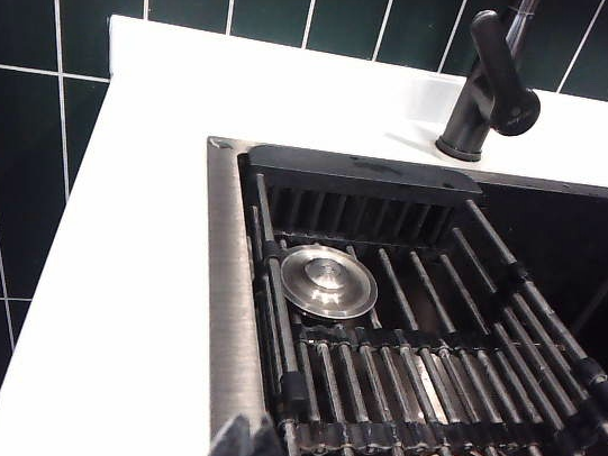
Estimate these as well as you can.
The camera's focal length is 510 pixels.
Query: How far is the spot at pixel (281, 244) from where the picture was taken? Tell me briefly.
Result: About 0.449 m from the camera.
Query: So how far away from us is the spot at pixel (377, 16) in this picture? Answer in a sentence.
Result: The depth is 0.519 m.
Query: Please compare the spot at pixel (311, 207) and the spot at pixel (382, 84) and say which is nearer to the camera. Tell me briefly.
Result: The spot at pixel (311, 207), I think.
Query: what is distance of the spot at pixel (41, 356) to the camera
Tell me briefly.
Result: 0.227 m, roughly.
Query: What's the depth of the spot at pixel (255, 93) in this frame? Answer in a sentence.
Result: The spot at pixel (255, 93) sits about 0.535 m away.
Query: i need the depth for the spot at pixel (132, 137)
Answer in a sentence.
Result: I'd say 0.410 m.
Query: how far is the spot at pixel (255, 93) from the spot at pixel (132, 137) in real life
Tell me briefly.
Result: Just about 0.167 m.
